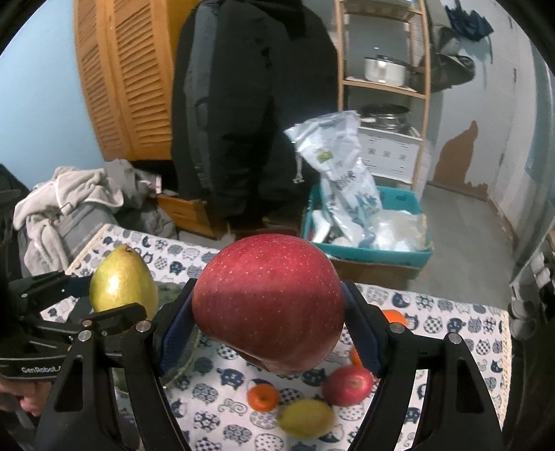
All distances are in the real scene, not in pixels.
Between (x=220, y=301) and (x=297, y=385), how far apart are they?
30.3 centimetres

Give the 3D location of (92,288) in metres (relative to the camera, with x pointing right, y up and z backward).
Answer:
(-0.145, -0.049, -0.122)

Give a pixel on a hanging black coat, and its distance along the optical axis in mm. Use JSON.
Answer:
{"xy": [251, 102], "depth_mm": 487}

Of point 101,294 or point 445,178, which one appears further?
point 445,178

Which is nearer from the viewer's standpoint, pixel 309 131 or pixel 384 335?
pixel 384 335

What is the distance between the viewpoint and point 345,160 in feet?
1.882

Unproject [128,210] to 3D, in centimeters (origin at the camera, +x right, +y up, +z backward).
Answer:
(-66.5, 6.8, -82.1)

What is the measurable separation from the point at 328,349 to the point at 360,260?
471 millimetres

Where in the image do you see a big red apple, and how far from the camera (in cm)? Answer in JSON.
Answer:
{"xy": [268, 302], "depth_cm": 7.2}

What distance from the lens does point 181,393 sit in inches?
9.74

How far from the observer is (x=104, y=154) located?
938 mm

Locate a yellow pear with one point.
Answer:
(306, 418)

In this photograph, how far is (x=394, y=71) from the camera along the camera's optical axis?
1.632 ft

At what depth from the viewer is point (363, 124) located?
67.5 centimetres

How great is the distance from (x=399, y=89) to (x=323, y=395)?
77.7cm

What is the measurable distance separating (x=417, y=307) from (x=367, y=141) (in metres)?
0.508

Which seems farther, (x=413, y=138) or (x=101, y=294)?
(x=413, y=138)

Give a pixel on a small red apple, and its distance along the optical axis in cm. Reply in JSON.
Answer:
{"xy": [347, 385], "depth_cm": 23.1}

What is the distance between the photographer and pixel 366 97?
0.767 metres

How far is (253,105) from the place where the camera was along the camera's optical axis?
1.615ft

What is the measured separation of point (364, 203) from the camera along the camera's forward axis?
0.568 metres
